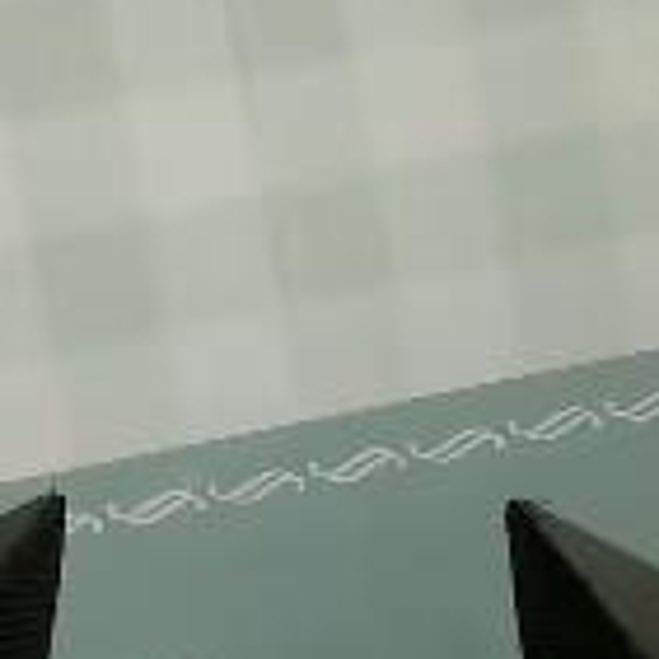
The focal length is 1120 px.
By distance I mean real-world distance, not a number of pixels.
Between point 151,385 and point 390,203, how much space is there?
3.96 inches

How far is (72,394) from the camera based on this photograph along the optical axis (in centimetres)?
37.2

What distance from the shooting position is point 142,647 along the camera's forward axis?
37.6cm

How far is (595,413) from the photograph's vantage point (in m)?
0.388

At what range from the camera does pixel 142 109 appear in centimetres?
37.2

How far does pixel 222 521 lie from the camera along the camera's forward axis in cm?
37.8

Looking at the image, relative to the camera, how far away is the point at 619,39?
1.262ft

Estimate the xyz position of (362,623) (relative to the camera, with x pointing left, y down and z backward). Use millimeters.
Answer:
(-11, 101, -382)

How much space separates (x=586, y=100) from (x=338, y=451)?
145 millimetres

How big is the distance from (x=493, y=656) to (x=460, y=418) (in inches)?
3.30

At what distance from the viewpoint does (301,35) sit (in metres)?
0.376

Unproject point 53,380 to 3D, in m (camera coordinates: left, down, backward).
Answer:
(0.092, 0.017, -0.371)

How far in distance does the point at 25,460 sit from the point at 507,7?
0.726ft

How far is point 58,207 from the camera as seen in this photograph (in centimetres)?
37.0

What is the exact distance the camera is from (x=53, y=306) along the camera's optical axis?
0.371 meters

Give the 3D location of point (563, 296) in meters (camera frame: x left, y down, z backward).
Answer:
(-0.080, -0.011, -0.385)

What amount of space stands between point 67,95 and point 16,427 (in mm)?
111

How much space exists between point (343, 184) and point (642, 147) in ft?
0.337
